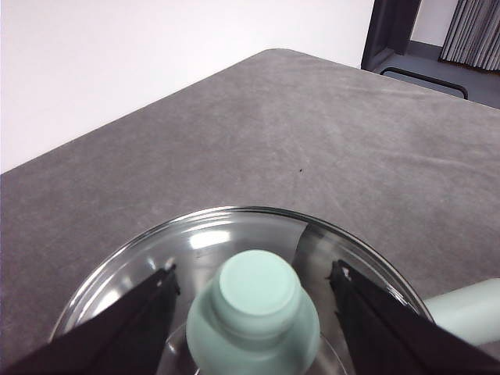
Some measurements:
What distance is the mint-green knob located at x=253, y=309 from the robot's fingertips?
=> The distance separating the mint-green knob located at x=253, y=309 from the fingertips is 1.4cm.
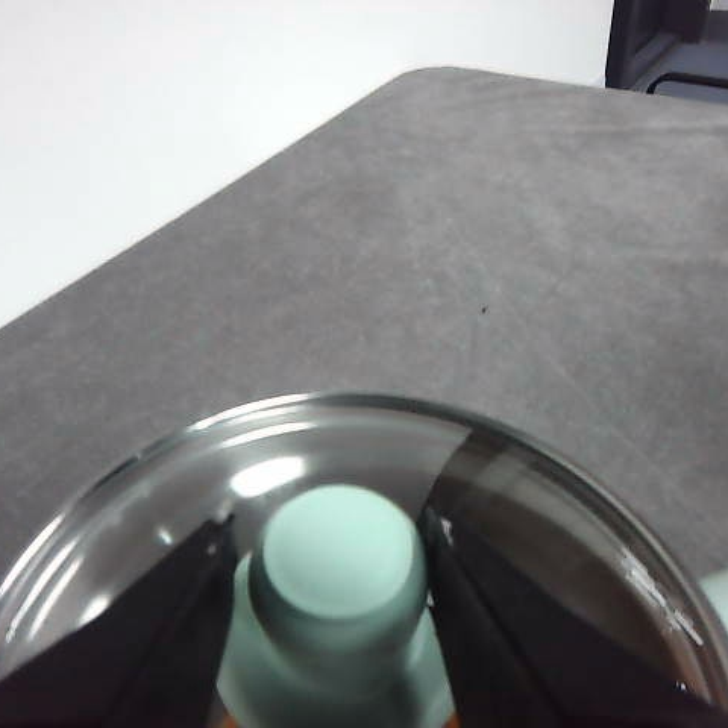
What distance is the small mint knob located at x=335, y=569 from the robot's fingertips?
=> The distance separating the small mint knob located at x=335, y=569 from the fingertips is 1.0cm.
